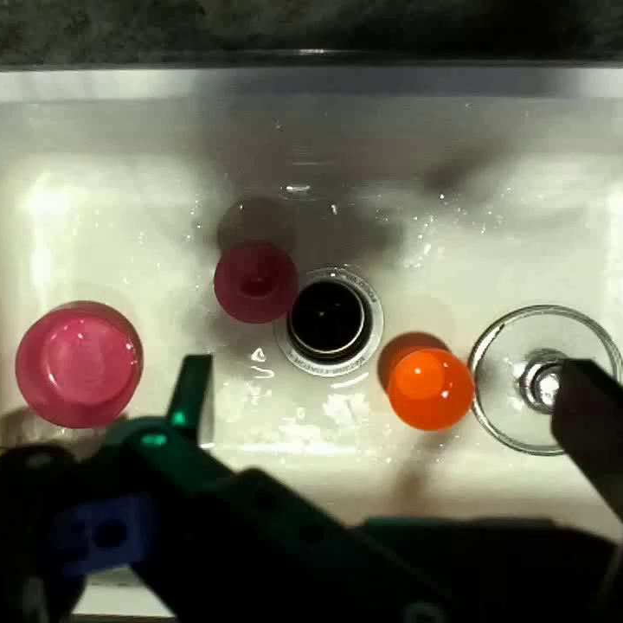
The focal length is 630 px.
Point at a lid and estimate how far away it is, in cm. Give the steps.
Position in the image: (504, 382)
Opposite edges: (489, 433), (587, 316)
Apparent span = √((587 − 489)² + (433 − 316)²) = 153 px
Physical span ≈ 15.1 cm
Depth = focal length × physical span / apparent span = 630 × 15.1 / 153 = 62.2 cm
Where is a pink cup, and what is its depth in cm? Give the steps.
Position in the image: (256, 282)
Opposite edges: (214, 282), (298, 282)
Apparent span = 298 − 214 = 84 px
Physical span ≈ 7.5 cm
Depth = focal length × physical span / apparent span = 630 × 7.5 / 84 = 56.2 cm
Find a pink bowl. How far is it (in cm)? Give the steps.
Position in the image: (80, 365)
Opposite edges: (51, 423), (105, 305)
Apparent span = √((105 − 51)² + (423 − 305)²) = 130 px
Physical span ≈ 12.9 cm
Depth = focal length × physical span / apparent span = 630 × 12.9 / 130 = 62.5 cm
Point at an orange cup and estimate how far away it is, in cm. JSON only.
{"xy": [433, 389], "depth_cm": 56.8}
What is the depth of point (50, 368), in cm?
66.2
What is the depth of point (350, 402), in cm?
66.2
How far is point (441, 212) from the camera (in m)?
0.631
